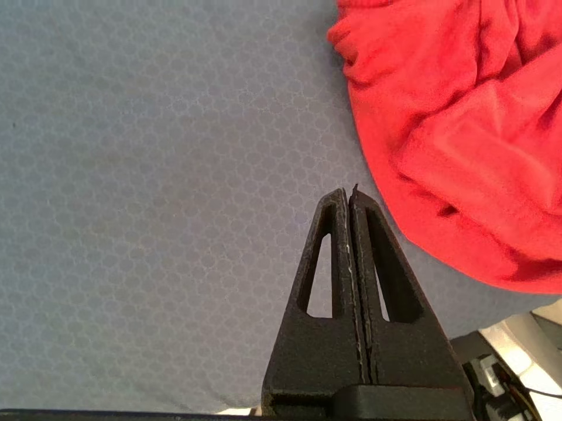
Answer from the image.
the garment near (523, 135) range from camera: 19.0 cm
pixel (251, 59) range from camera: 20.8 cm
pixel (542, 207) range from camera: 18.5 cm
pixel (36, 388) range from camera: 20.2 cm
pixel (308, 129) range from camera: 21.0 cm
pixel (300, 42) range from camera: 20.9 cm
